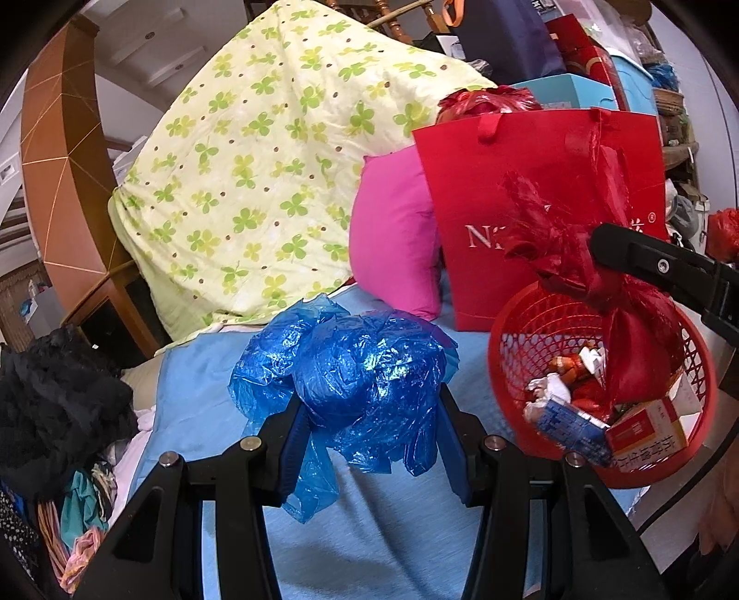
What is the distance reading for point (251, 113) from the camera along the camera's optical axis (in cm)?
83.0

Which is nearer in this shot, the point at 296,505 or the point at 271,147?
the point at 296,505

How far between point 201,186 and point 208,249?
26.2 cm

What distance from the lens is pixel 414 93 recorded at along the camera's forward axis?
516 millimetres

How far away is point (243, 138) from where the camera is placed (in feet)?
2.825

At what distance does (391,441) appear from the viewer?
9.6cm

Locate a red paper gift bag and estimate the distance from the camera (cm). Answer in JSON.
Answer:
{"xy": [469, 184], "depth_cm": 31.1}

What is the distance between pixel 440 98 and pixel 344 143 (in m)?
0.351

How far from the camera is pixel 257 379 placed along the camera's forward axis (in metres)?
0.111

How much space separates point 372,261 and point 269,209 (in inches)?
23.71

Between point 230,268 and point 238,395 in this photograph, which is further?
point 230,268

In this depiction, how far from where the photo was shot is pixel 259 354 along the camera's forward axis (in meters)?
0.115

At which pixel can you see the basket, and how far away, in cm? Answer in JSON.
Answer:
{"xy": [517, 323], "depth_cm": 26.3}

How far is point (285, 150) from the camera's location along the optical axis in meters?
0.911

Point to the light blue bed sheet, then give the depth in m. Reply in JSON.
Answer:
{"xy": [370, 531], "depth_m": 0.232}

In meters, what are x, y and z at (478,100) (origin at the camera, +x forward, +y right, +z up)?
(0.364, 0.194, 0.381)

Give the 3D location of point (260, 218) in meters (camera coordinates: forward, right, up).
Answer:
(0.974, -0.410, 0.374)

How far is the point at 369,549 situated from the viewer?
8.42 inches

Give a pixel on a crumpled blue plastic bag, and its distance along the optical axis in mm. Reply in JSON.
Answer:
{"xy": [356, 365], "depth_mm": 97}

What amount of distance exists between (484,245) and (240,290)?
817 millimetres

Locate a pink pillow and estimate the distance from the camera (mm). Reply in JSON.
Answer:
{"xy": [393, 236], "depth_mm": 531}

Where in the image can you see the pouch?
[642,351]

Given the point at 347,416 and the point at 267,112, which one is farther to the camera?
the point at 267,112
